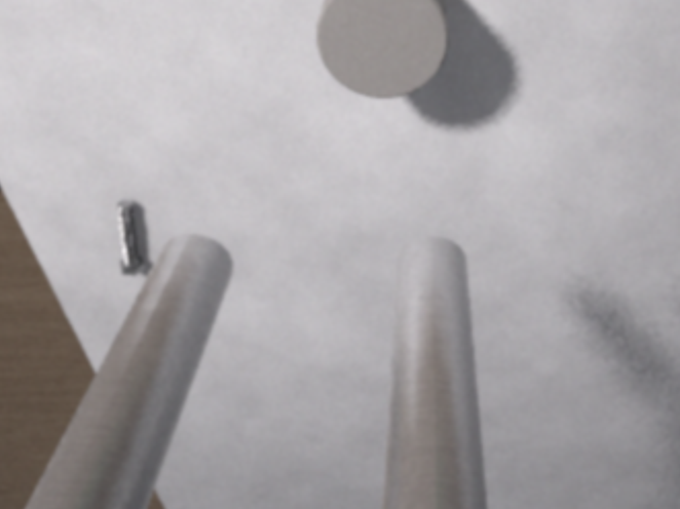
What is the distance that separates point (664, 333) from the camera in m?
0.309

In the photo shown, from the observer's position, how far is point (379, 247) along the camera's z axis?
0.285 metres

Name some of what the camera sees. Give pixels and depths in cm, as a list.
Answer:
- bolt [128, 241]: 28.4 cm
- cylinder [383, 19]: 17.3 cm

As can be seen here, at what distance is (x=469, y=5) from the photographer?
204 mm

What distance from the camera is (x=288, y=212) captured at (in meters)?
0.275

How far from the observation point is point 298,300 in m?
0.312

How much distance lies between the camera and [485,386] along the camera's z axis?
0.348 meters

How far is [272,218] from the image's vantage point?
0.278 metres
